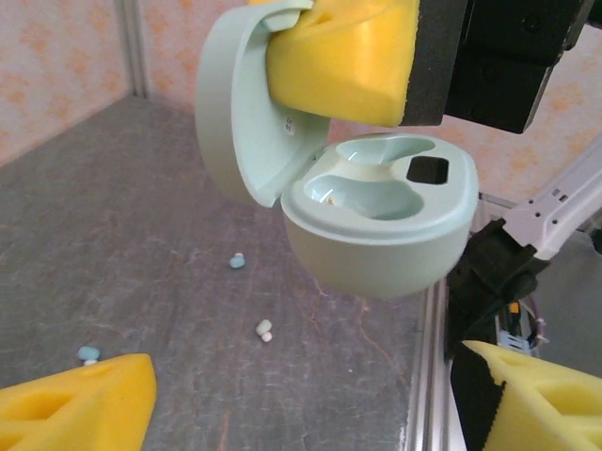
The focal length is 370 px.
Q1. Between pixel (565, 31) and pixel (184, 247), which is at greater depth?
A1. pixel (184, 247)

Q2. Tell me the distance from the viewpoint to pixel (44, 160).
A2. 0.631 metres

Q3. Distance from pixel (325, 430) to pixel (44, 160)?
A3. 0.619 metres

